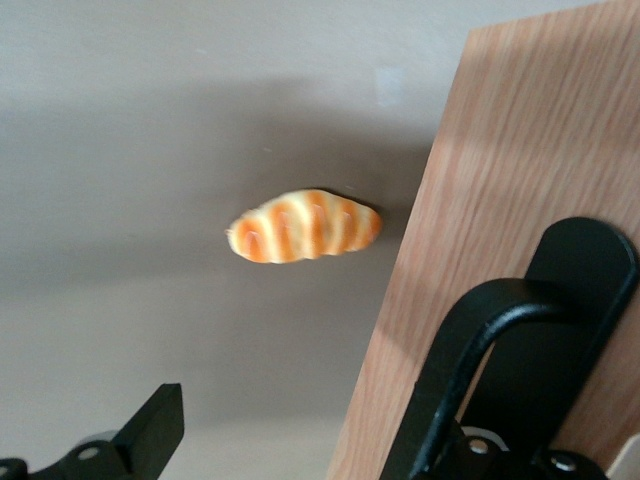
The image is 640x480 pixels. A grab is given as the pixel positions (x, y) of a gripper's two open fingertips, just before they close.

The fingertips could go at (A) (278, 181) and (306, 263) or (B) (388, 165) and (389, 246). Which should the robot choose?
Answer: A

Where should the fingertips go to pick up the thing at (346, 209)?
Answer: [[303, 176], [308, 260]]

